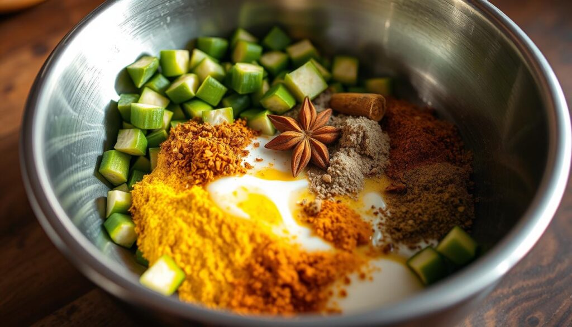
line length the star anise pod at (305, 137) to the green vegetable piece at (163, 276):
0.09 m.
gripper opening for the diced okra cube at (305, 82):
0.02 m.
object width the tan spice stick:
0.01 m.
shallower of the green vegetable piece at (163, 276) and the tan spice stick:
The green vegetable piece.
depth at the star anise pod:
0.29 m.
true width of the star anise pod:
0.03 m.
